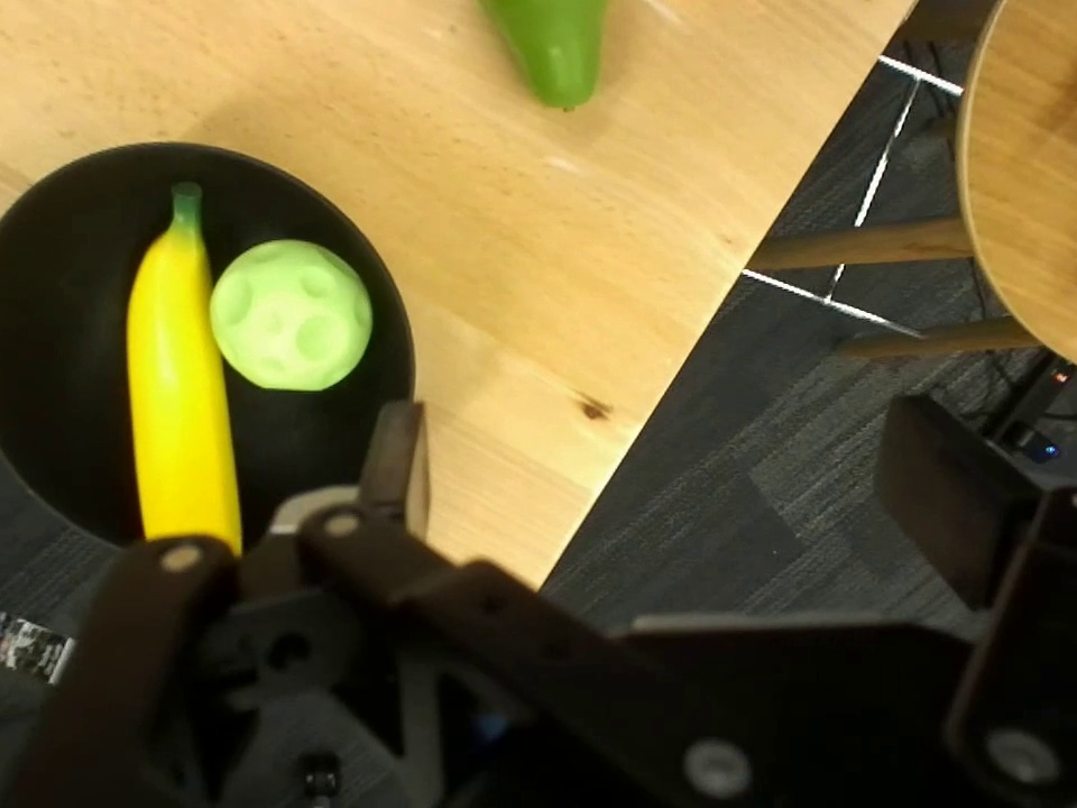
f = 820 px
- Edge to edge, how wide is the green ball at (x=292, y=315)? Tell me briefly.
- Roughly 6 cm.
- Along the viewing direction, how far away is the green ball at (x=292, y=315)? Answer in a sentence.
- That's 33 cm.
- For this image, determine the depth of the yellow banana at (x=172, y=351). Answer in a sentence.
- The yellow banana at (x=172, y=351) sits about 35 cm away.
